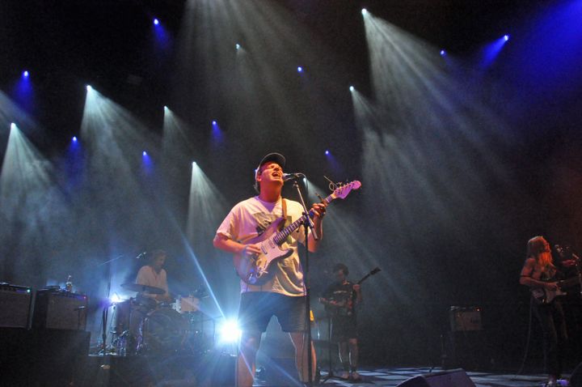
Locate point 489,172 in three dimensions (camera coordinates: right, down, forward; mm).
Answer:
(4845, -503, 10281)

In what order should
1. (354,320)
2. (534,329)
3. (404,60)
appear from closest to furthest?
(354,320), (534,329), (404,60)

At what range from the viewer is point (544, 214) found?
945 centimetres

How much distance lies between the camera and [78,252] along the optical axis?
10.9 meters

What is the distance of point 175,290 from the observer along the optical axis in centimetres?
1134

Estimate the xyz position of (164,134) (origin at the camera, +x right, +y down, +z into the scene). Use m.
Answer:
(-3.55, -1.65, 11.83)

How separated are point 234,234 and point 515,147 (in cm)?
874

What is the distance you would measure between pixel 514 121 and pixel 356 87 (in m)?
3.91

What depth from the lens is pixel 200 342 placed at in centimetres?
863

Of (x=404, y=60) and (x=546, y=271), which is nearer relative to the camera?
(x=546, y=271)

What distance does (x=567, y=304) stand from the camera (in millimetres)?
8375

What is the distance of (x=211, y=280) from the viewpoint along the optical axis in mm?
11547

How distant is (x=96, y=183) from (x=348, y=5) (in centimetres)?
777

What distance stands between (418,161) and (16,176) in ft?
33.9

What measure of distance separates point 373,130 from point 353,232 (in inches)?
115

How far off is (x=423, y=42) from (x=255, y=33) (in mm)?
4164

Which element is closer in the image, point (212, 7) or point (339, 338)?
point (339, 338)

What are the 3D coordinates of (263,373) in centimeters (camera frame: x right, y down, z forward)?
(-47, 314, 736)

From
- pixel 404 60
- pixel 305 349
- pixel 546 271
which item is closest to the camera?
pixel 305 349

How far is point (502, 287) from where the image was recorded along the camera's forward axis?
385 inches

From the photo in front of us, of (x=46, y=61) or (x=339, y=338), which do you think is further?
(x=46, y=61)

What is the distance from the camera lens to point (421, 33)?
10.2 meters

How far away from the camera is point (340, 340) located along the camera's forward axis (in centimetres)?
768
